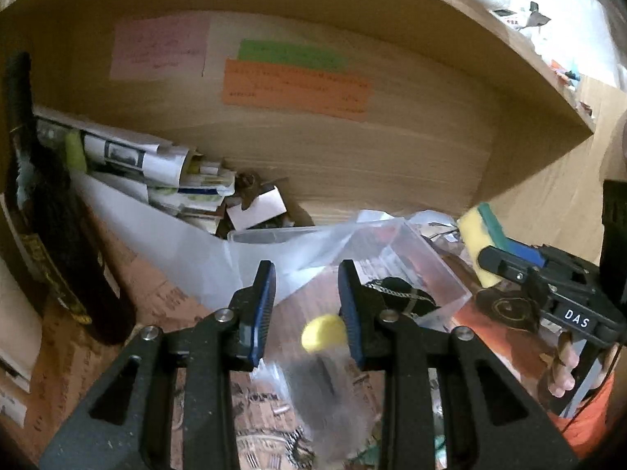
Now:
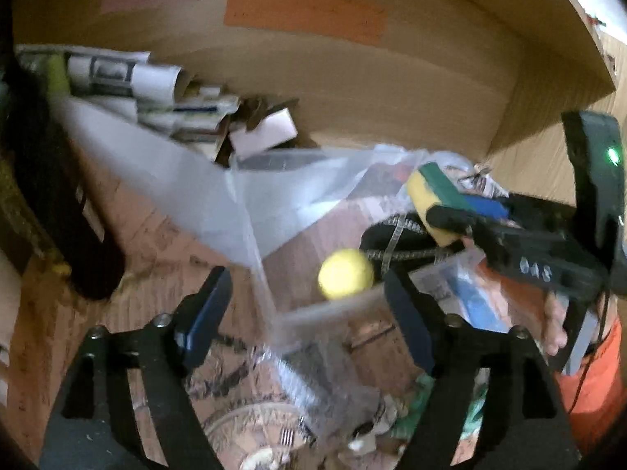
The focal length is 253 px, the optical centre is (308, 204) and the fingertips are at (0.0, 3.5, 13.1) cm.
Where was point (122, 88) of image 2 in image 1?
[134, 169]
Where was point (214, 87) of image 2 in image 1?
[213, 166]
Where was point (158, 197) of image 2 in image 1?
[166, 265]
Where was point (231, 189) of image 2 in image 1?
[228, 256]
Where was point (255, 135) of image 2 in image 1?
[250, 211]
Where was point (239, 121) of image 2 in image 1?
[235, 197]
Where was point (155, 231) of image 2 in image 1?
[166, 295]
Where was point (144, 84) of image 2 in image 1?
[154, 170]
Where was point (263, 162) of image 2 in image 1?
[256, 235]
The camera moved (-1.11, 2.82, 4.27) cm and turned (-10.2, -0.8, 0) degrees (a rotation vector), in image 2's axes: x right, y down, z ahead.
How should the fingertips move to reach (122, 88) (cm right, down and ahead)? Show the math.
Same point in image 1: (134, 169)
Lens distortion: too large to triangulate
Depth by eye ≈ 15.1 cm
Right of the camera ≈ -15.4 cm
Down from the camera ≈ -9.7 cm
From the fingertips = (right, down, depth) − fingertips = (-15.4, -9.7, 15.1) − (0.0, 3.5, 13.1) = (-15.4, -13.2, 2.0) cm
Would closing now pinch that exact spot? no
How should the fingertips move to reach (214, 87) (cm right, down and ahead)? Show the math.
Same point in image 1: (213, 166)
Lens distortion: too large to triangulate
Depth by eye ≈ 25.9 cm
Right of the camera ≈ -11.1 cm
Down from the camera ≈ -13.7 cm
From the fingertips = (right, down, depth) − fingertips = (-11.1, -13.7, 25.9) − (0.0, 3.5, 13.1) = (-11.1, -17.2, 12.8) cm
Would closing now pinch that exact spot? no
